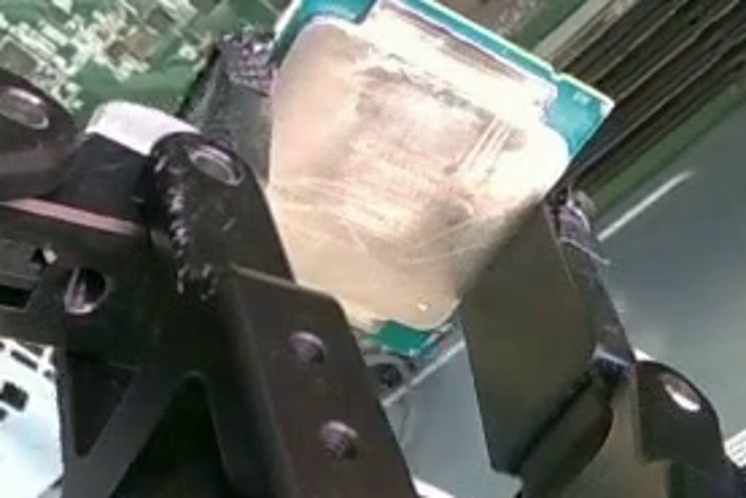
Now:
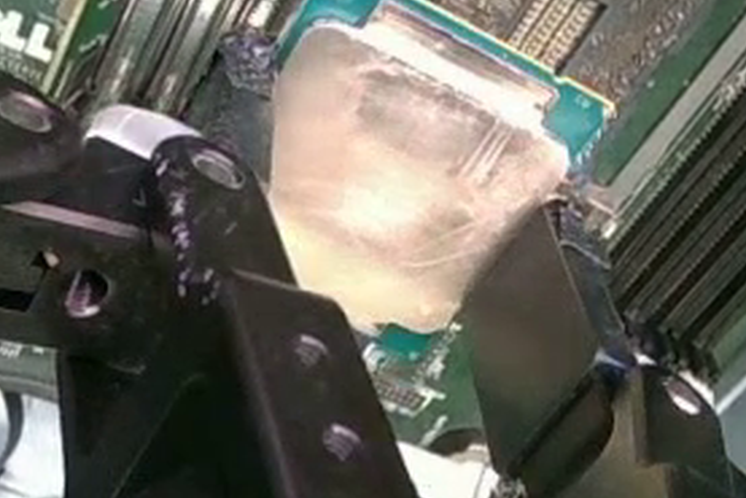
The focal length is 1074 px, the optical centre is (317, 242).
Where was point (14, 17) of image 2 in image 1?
out of view
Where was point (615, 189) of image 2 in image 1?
hidden
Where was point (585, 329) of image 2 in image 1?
on the gripper
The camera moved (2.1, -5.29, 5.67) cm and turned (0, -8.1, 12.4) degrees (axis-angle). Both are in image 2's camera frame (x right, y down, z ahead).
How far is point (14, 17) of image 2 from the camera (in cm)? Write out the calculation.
Match in image 1: out of view, so can't triangulate
Depth by eye ≈ 21.3 cm
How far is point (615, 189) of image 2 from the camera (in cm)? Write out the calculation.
Match in image 1: hidden, so can't triangulate
Depth by eye ≈ 23.4 cm
